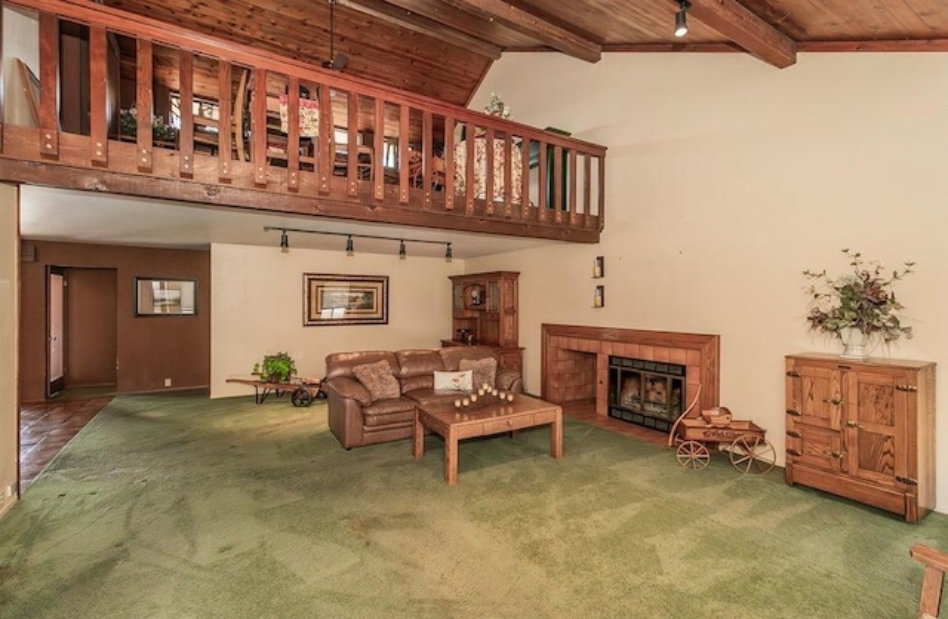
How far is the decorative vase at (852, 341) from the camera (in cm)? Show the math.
Edges: (854, 327), (854, 358)
True size ~ 23.5 cm
Apparent size = 358 - 327 = 31 px
Focal length ~ 440 px
Depth = focal length * true size / apparent size = 440 * 23.5 / 31 = 333.5 cm
